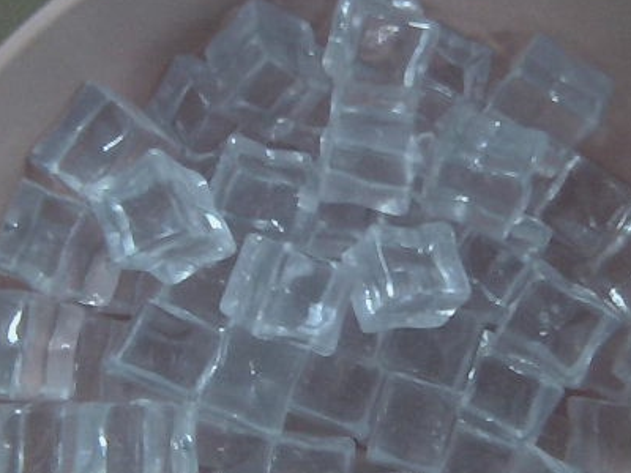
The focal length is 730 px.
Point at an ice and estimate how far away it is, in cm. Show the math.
Position in the image: (410, 271)
Edges: (355, 279), (464, 271)
Size in the image = √((464 - 355)² + (279 - 271)²) = 109 px
Real size ≈ 2.7 cm
Distance = focal length × real size / size in the image = 730 × 2.7 / 109 = 18.1 cm
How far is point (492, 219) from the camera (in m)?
0.176
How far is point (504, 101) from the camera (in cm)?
17.6
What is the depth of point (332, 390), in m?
0.188
